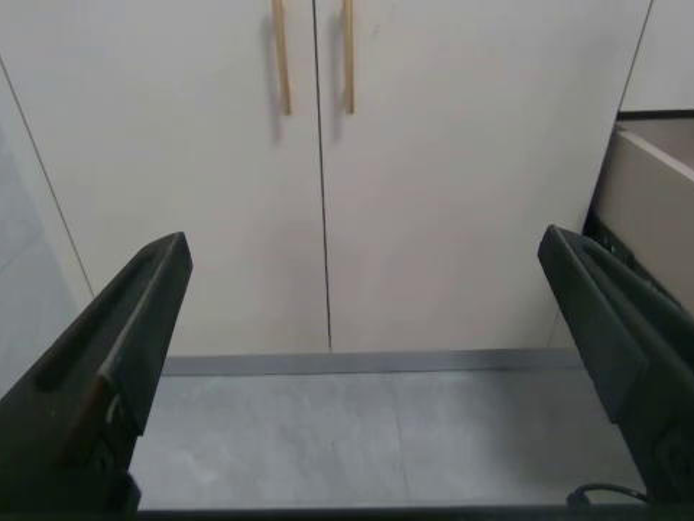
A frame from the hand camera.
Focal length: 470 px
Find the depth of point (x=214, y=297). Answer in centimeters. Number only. 80.9
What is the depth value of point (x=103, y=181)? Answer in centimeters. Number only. 68.0
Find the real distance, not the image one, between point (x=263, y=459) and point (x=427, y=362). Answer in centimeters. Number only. 37.3
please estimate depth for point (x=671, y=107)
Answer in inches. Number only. 25.4
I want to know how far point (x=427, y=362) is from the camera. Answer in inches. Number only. 38.3
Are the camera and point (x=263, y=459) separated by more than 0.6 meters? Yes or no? Yes
